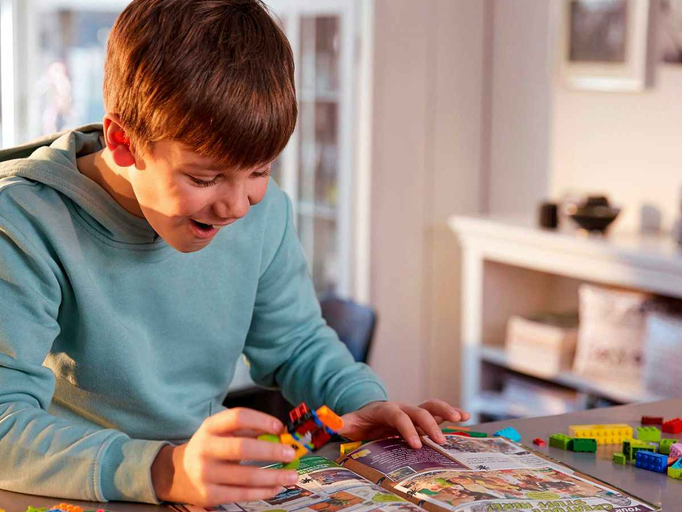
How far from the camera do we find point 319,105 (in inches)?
167

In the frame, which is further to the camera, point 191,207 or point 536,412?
point 536,412

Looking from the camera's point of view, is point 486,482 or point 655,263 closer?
point 486,482

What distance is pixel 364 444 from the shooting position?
4.38 ft

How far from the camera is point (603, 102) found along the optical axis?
3672 mm

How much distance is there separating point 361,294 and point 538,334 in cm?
78

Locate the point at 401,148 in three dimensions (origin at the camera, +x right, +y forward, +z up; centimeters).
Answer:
(22, 399, 38)

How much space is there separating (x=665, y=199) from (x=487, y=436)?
2.28 metres

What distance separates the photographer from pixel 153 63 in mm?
1196

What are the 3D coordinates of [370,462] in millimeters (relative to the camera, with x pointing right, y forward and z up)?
(34, 1268, -235)

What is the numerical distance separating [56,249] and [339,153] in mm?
2865

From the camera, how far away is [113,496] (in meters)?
1.14

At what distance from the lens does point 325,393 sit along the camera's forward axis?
1.56 m

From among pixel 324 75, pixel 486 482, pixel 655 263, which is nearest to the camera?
pixel 486 482

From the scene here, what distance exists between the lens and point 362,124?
395cm

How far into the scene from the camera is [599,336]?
3.24 m

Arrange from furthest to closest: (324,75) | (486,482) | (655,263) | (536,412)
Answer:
1. (324,75)
2. (536,412)
3. (655,263)
4. (486,482)

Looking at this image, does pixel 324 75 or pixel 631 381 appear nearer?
pixel 631 381

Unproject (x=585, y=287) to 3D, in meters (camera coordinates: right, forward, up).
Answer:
(0.72, 3.29, -0.09)

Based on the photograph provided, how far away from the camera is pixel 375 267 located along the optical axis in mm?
3990

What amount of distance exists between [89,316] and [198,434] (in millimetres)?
345

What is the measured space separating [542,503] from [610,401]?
2.25m

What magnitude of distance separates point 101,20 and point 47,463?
11.7ft
